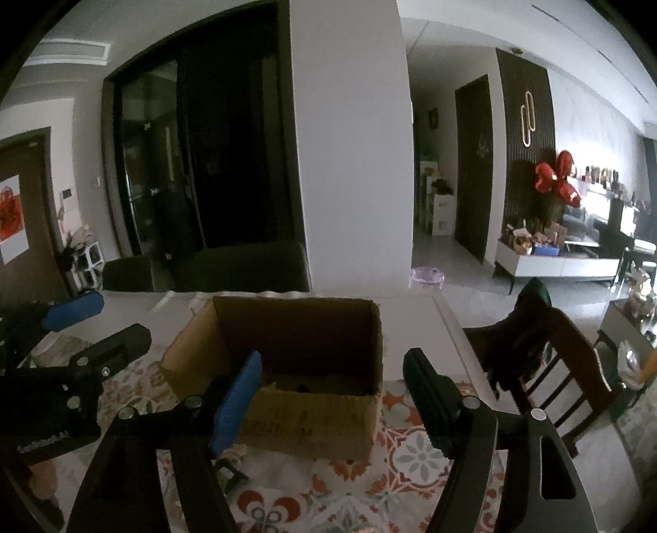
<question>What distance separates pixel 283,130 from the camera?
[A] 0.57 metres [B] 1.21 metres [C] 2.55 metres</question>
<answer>[B]</answer>
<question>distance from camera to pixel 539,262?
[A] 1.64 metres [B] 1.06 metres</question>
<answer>[A]</answer>
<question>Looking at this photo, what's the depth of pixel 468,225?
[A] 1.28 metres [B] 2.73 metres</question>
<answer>[B]</answer>
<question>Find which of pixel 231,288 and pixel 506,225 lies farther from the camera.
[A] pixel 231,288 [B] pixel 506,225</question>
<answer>[B]</answer>
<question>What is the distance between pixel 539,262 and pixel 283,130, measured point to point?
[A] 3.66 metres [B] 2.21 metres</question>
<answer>[B]</answer>
